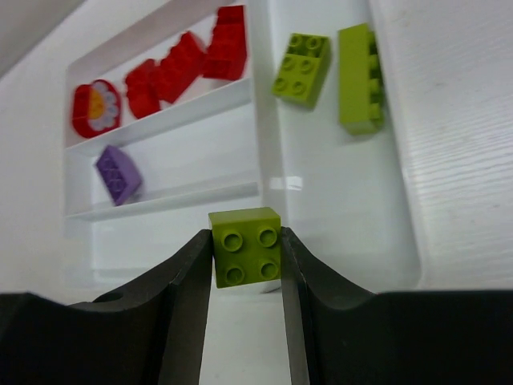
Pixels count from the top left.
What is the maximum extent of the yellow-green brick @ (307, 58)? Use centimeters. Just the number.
4.8

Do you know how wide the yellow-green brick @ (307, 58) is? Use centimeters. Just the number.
3.4

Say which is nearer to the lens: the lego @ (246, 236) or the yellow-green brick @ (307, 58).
lego

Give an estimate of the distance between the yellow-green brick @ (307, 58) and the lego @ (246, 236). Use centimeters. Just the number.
15.4

